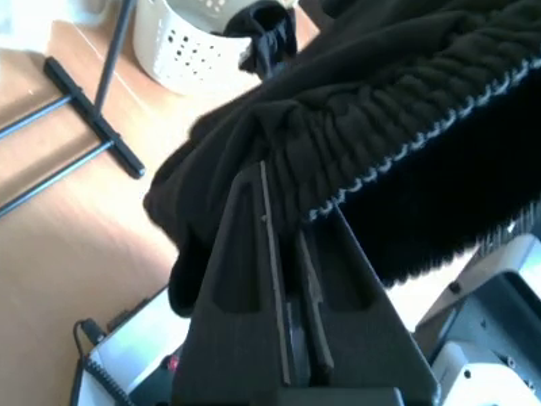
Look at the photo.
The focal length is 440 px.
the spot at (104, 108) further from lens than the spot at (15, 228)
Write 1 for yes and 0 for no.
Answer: 1
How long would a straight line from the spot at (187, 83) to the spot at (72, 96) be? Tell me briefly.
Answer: Close to 0.317 m.
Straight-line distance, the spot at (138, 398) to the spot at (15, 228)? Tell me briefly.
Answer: About 0.517 m, straight-line.
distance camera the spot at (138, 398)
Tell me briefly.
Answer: About 0.791 m.
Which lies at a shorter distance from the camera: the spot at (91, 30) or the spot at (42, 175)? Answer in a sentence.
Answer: The nearer one is the spot at (42, 175).
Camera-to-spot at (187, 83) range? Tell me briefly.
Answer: Estimated at 1.257 m.
